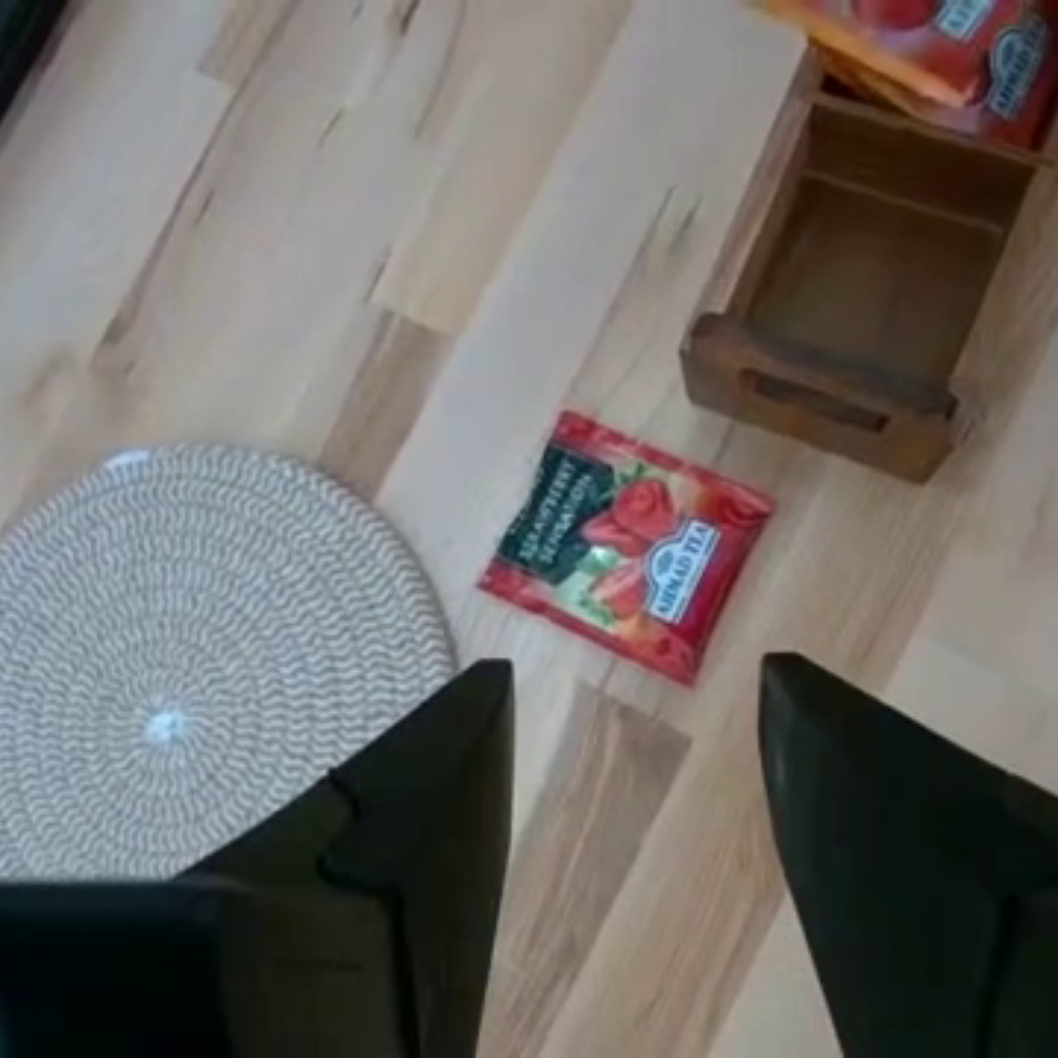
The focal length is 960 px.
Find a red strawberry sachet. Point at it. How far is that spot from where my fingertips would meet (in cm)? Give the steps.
Where the fingertips would meet: pixel (643, 705), depth ≈ 11.0 cm
Red strawberry sachet: pixel (630, 533), depth ≈ 30.3 cm
Ahead = object depth - fingertip depth = 30.3 - 11.0 = 19.3 cm
Right of the fingertips ≈ 1.4 cm
Down from the fingertips ≈ -2.1 cm
Distance = sqrt(ahead^2 + right^2 + down^2) = sqrt(19.3^2 + 1.4^2 + (-2.1)^2) = 19.5 cm
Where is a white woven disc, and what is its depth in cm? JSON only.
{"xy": [201, 636], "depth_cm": 32.3}
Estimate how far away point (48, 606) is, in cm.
33.6
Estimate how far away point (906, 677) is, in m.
0.28
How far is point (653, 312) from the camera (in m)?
0.32
